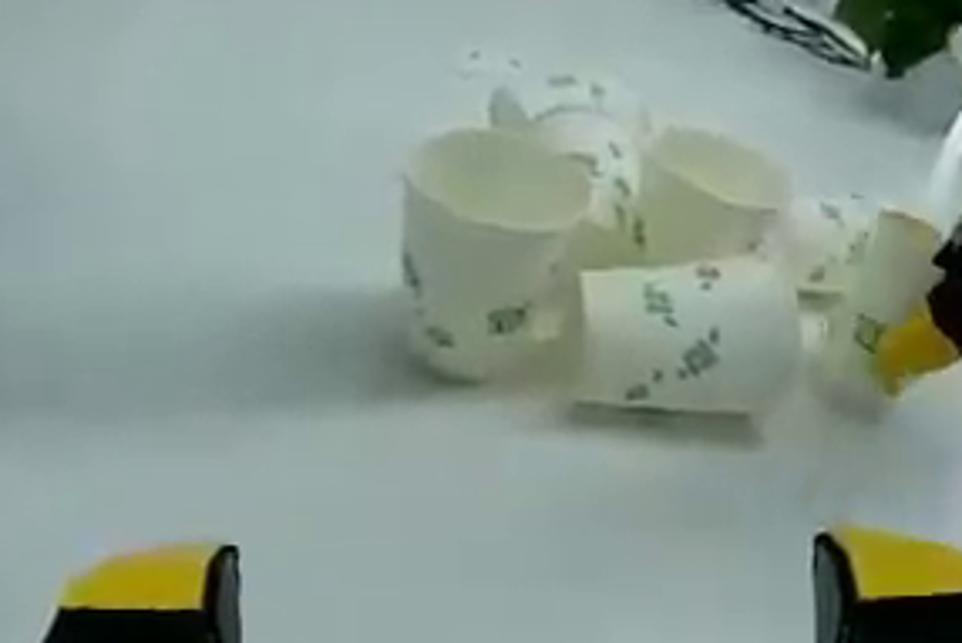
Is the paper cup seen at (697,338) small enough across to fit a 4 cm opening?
No.

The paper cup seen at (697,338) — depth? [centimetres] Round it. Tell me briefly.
Roughly 26 cm from the viewpoint.

